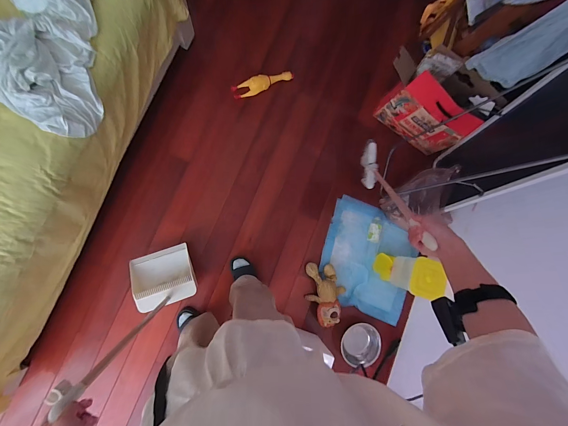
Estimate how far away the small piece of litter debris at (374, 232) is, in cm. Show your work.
Endpoints: (376, 223), (373, 242)
Real span ≈ 10.8 cm
Apparent span = sqrt((376 - 373)^2 + (242 - 223)^2) = 19 px
Focal length ≈ 260 px
Depth = focal length * real span / apparent span = 260 * 10.8 / 19 = 147.8 cm
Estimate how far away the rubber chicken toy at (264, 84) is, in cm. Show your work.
Endpoints: (234, 97), (291, 72)
Real span ≈ 33.1 cm
Apparent span = sqrt((291 - 234)^2 + (97 - 72)^2) = 62 px
Depth = focal length * real span / apparent span = 260 * 33.1 / 62 = 138.8 cm
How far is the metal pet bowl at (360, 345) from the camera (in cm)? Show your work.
Endpoints: (364, 322), (364, 368)
Real span ≈ 22.8 cm
Apparent span = 368 - 322 = 46 px
Depth = focal length * real span / apparent span = 260 * 22.8 / 46 = 128.9 cm
